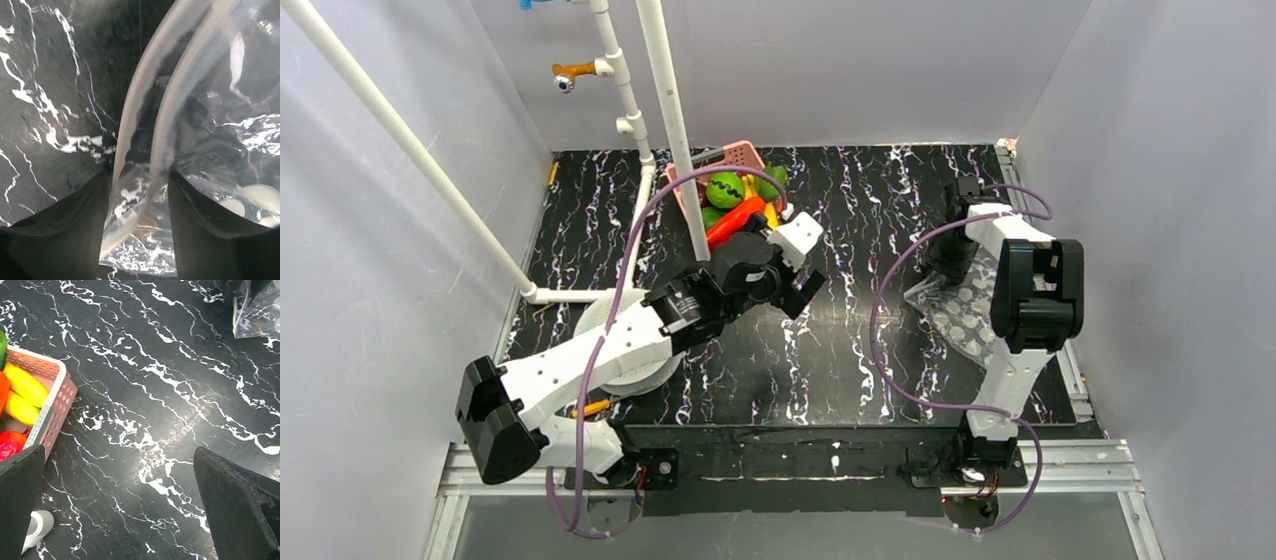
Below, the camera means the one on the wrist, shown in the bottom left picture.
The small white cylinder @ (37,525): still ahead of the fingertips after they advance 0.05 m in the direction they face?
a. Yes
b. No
b.

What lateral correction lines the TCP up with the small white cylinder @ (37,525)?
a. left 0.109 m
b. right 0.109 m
a.

